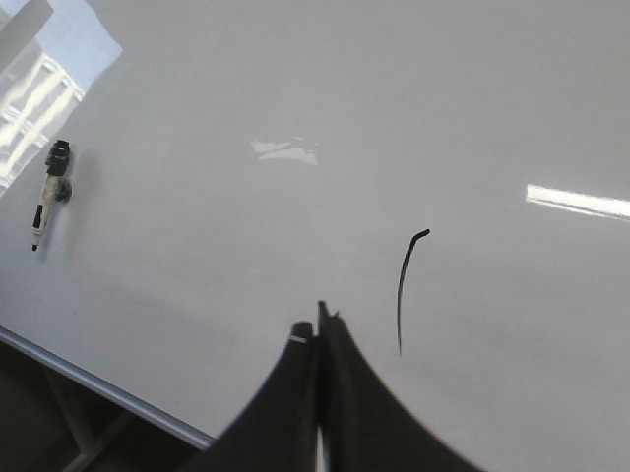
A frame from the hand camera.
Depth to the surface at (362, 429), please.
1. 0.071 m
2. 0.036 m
1. 0.071 m

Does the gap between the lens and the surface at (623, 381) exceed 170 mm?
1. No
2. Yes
2. Yes

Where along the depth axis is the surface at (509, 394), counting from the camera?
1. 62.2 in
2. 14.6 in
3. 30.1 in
2. 14.6 in

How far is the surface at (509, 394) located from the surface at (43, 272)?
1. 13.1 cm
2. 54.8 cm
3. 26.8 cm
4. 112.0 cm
2. 54.8 cm

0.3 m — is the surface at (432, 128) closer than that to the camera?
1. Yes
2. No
2. No

